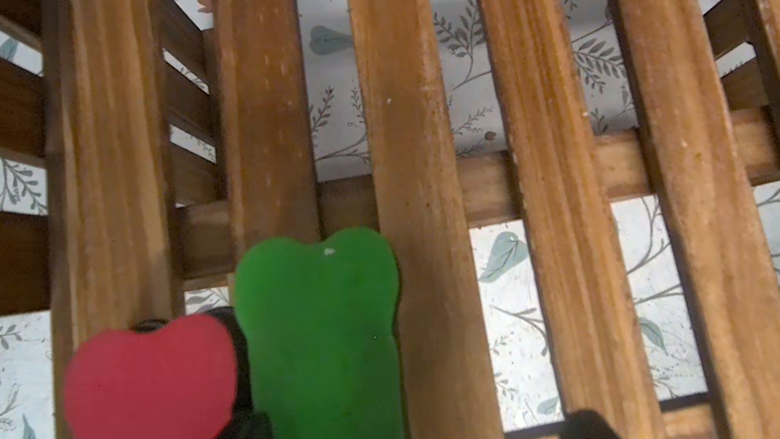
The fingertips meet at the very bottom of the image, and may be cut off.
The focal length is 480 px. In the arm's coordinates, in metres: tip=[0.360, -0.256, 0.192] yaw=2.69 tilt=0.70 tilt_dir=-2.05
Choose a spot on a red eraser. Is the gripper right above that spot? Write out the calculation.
Red eraser: at (153, 404)
Spot straight below the gripper: (407, 424)
Error right in the picture ≈ -0.055 m
Error up in the picture ≈ 0.003 m
Picture right, in the arm's axes = (cos(yaw), sin(yaw)) = (cos(2.69), sin(2.69)) = (-0.900, 0.436)
Picture up, in the arm's axes = (-sin(yaw), cos(yaw)) = (-0.436, -0.900)
Move = error right * picture right + error up * picture up = -0.055 * (-0.900, 0.436) + 0.003 * (-0.436, -0.900) = (0.048, -0.027) m
New position = tip + move = (0.360, -0.256) + (0.048, -0.027) = (0.408, -0.283) m
Distance to move = sqrt(0.048^2 + (-0.027)^2) = 0.055 m
Lined up (within 0.02 m)? 0.055 >= 0.02, so no
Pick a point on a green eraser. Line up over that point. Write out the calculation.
Green eraser: at (327, 404)
Spot straight below the gripper: (407, 424)
Error right in the picture ≈ -0.017 m
Error up in the picture ≈ 0.004 m
Picture right, in the arm's axes = (cos(yaw), sin(yaw)) = (cos(2.69), sin(2.69)) = (-0.900, 0.436)
Picture up, in the arm's axes = (-sin(yaw), cos(yaw)) = (-0.436, -0.900)
Move = error right * picture right + error up * picture up = -0.017 * (-0.900, 0.436) + 0.004 * (-0.436, -0.900) = (0.014, -0.011) m
New position = tip + move = (0.360, -0.256) + (0.014, -0.011) = (0.374, -0.267) m
Distance to move = sqrt(0.014^2 + (-0.011)^2) = 0.018 m
Lined up to begin with (within 0.02 m)? 0.018 < 0.02, so yes
